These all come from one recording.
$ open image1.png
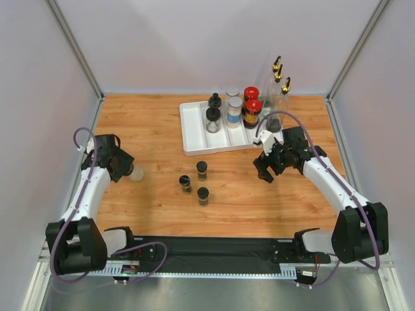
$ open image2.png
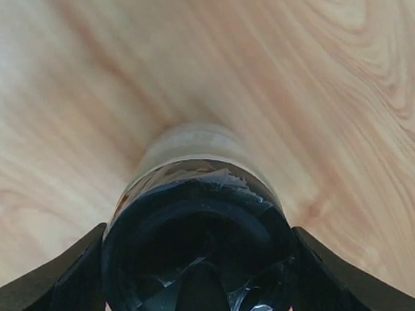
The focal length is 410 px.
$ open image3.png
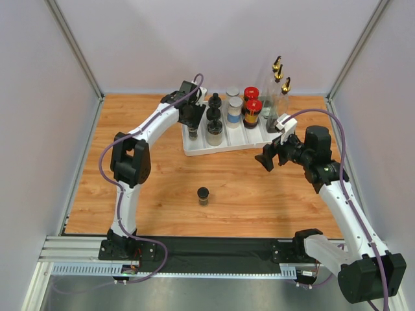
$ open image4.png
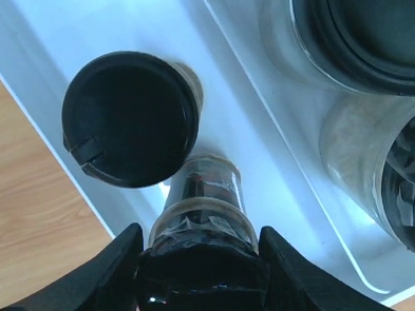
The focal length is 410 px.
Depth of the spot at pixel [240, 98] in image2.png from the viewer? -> The spot at pixel [240, 98] in image2.png sits 9.2 inches from the camera.
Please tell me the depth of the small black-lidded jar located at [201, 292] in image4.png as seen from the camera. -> The camera depth at the small black-lidded jar located at [201, 292] in image4.png is 4.4 inches.
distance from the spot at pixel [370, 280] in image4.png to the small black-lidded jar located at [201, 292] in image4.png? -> The real-world distance between the spot at pixel [370, 280] in image4.png and the small black-lidded jar located at [201, 292] in image4.png is approximately 5.5 inches.
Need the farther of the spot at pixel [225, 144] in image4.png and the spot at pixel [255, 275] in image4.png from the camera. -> Comparing how far the spot at pixel [225, 144] in image4.png and the spot at pixel [255, 275] in image4.png are from the camera, the farther is the spot at pixel [225, 144] in image4.png.
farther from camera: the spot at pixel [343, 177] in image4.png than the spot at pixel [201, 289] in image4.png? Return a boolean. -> true
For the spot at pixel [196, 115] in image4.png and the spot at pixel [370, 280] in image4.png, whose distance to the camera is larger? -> Of the spot at pixel [196, 115] in image4.png and the spot at pixel [370, 280] in image4.png, the more distant from the viewpoint is the spot at pixel [370, 280] in image4.png.
